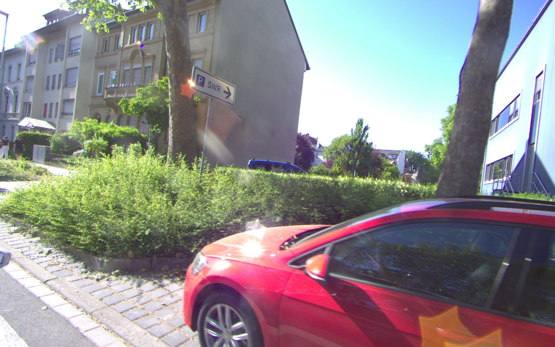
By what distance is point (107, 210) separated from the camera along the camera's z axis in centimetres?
436

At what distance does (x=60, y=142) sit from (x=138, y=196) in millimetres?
19962

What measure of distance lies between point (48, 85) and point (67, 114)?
7.62 meters

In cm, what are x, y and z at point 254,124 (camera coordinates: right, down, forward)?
(-191, -433, 2250)

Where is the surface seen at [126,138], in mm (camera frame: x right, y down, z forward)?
(-9940, -2691, 18617)

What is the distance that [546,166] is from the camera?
14083 millimetres

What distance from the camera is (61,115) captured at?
88.6 ft

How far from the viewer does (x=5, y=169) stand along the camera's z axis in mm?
11044

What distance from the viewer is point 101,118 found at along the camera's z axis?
24.9 meters

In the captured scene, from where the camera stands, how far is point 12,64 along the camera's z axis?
1443 inches

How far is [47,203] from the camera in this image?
5.04 metres

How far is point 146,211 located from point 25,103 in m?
38.7

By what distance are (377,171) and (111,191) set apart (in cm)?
4666

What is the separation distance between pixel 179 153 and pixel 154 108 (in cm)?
1263

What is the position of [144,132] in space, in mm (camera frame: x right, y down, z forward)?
(-6990, -2464, 14845)

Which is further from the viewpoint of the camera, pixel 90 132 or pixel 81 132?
pixel 81 132

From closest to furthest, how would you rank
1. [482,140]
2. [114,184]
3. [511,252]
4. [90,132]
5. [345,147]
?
[511,252] → [482,140] → [114,184] → [90,132] → [345,147]

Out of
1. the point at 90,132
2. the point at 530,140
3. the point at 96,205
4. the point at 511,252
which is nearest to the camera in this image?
the point at 511,252

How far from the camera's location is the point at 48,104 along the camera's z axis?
3005 cm

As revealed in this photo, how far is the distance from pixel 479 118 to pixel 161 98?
1713 cm

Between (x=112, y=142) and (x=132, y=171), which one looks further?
(x=112, y=142)

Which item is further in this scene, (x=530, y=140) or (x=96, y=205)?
(x=530, y=140)

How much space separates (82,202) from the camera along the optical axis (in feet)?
15.7
